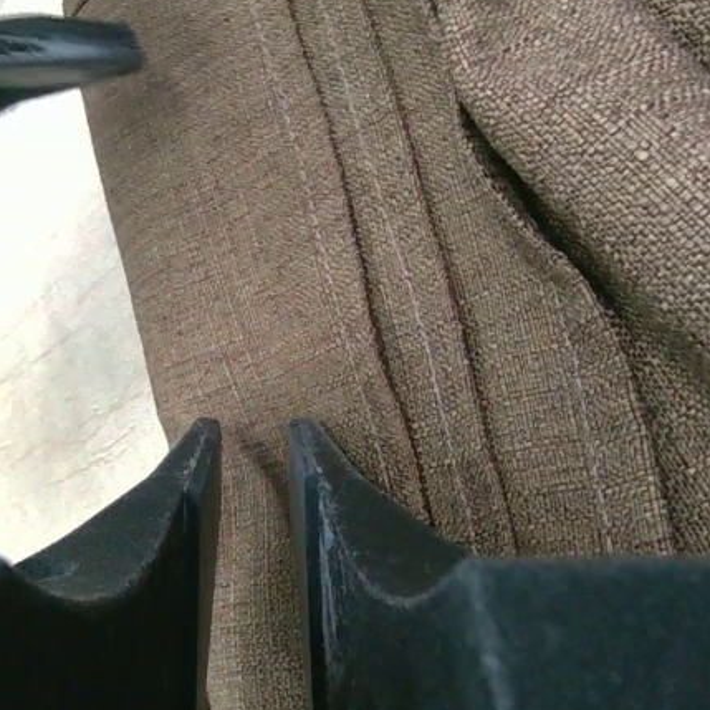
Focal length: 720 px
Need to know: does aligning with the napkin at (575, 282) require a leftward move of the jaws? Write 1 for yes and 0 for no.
0

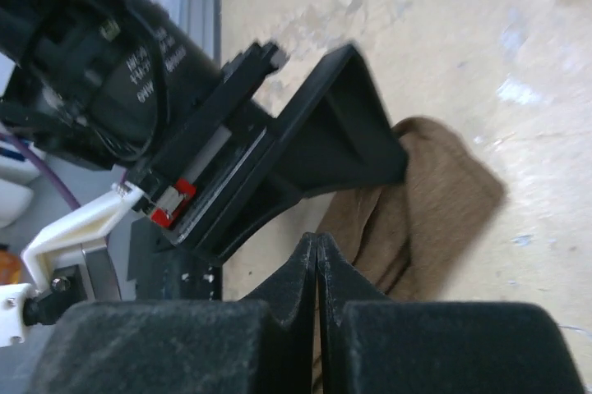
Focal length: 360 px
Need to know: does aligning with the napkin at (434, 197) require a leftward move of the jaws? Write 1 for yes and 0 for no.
0

